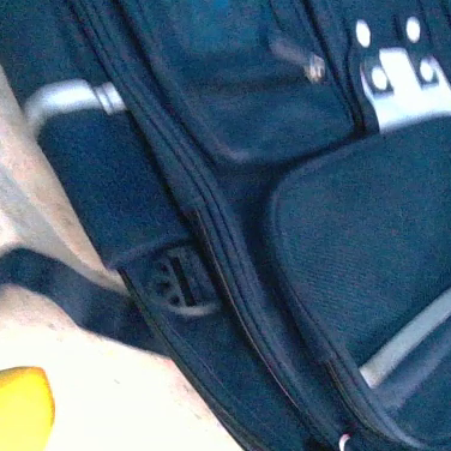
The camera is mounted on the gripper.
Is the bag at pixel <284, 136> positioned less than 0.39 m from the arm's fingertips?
Yes.

